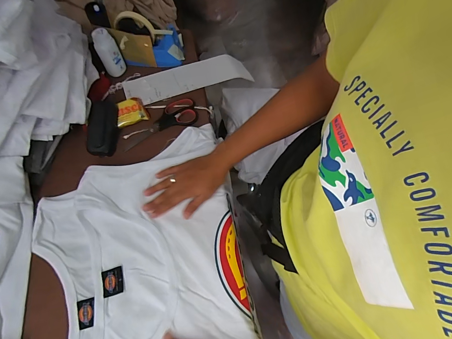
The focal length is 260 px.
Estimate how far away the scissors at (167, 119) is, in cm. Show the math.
Edges: (122, 137), (195, 108)
Physical size across the view: about 16.6 cm
Size in pixels = sqrt((195 - 122)^2 + (137 - 108)^2) = 79 px
Distance = focal length * physical size / size in pixels = 260 * 16.6 / 79 = 54.6 cm
